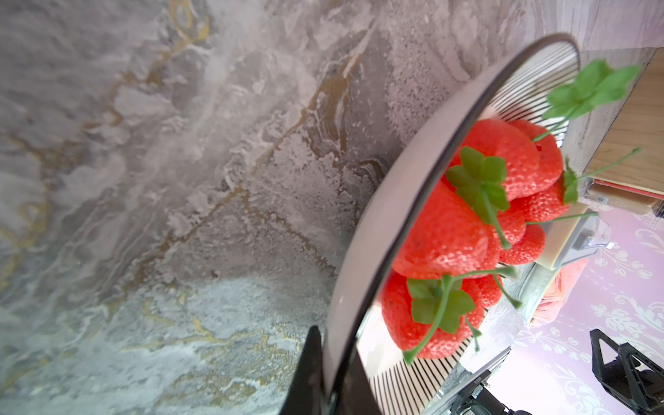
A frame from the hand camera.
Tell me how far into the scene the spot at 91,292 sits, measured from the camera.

7.0 centimetres

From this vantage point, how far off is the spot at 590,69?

9.5 centimetres

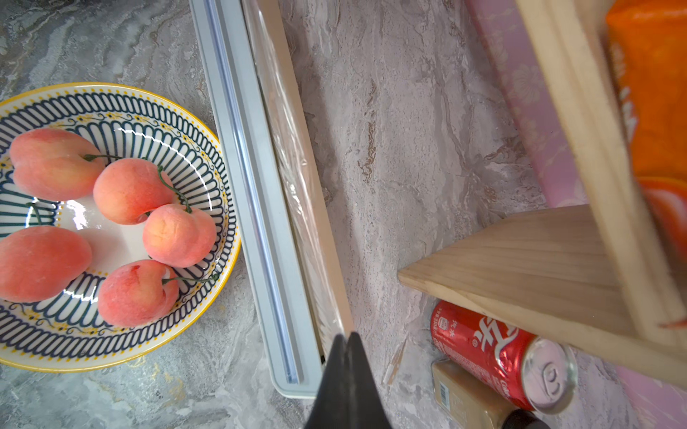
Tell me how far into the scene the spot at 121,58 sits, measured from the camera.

23.3 centimetres

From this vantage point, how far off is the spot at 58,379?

19.6 centimetres

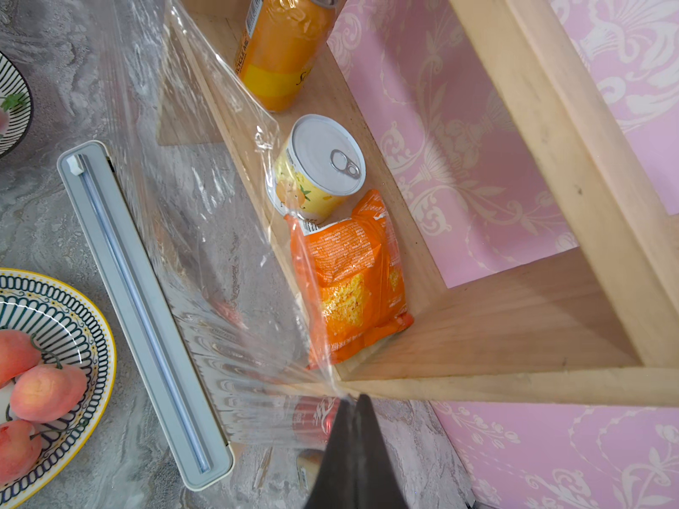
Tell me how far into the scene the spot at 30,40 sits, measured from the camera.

40.2 centimetres

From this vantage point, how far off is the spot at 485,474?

54.8 centimetres

